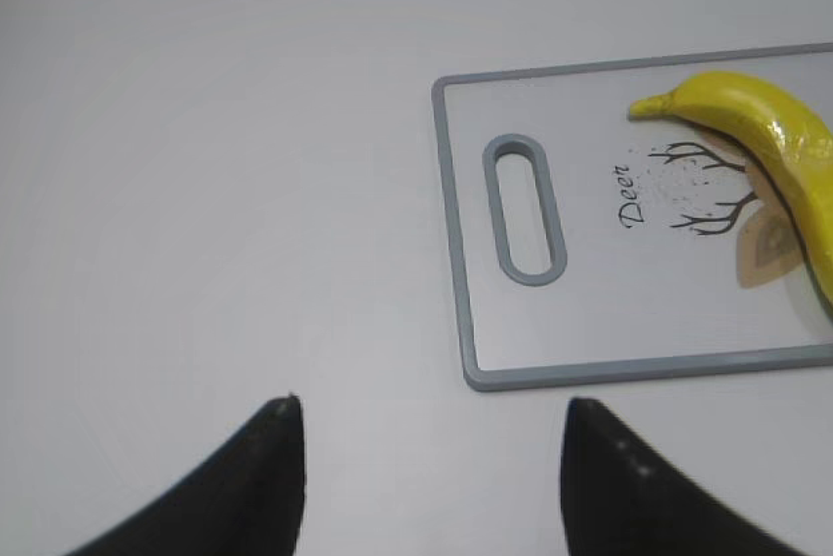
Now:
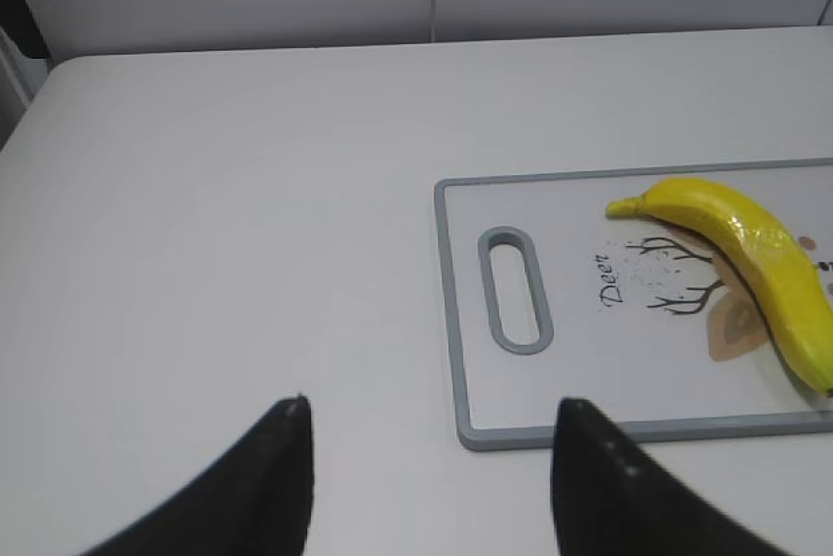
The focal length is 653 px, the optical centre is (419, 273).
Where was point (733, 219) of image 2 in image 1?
[773, 124]
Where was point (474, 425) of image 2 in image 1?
[480, 366]
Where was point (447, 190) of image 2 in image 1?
[448, 90]
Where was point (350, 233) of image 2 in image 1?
[340, 144]
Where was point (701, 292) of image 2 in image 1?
[731, 207]
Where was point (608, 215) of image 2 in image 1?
[630, 117]
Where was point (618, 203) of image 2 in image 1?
[643, 103]
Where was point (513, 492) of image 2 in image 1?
[522, 436]
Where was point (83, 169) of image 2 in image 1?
[38, 72]
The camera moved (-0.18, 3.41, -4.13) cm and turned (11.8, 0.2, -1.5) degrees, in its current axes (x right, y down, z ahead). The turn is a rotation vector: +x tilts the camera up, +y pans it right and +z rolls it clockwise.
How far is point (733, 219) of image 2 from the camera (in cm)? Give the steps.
In image 1: (773, 124)
Lens distortion: small
Corrected for the turn = (773, 124) rotated by (-11.8, -0.2, 1.5) degrees = (764, 270)
Disparity in y = 270 − 219 = 51 px
Pixels from centre = 270 − 273 = -3 px
Depth = (focal length × move down − pixels from centre × move ahead) / disparity = (653 × 3.41 − (-3) × (-4.13)) / 51 = (2226.73 − 12.39) / 51 = 2214.34 / 51 = 43.4 cm
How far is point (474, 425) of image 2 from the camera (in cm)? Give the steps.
In image 1: (480, 366)
Lens distortion: small
Corrected for the turn = (480, 366) rotated by (-11.8, -0.2, 1.5) degrees = (476, 511)
Disparity in y = 511 − 425 = 86 px
Pixels from centre = 511 − 273 = 238 px
Depth = (focal length × move down − pixels from centre × move ahead) / disparity = (653 × 3.41 − 238 × (-4.13)) / 86 = (2226.73 − (-982.94)) / 86 = 3209.67 / 86 = 37.3 cm
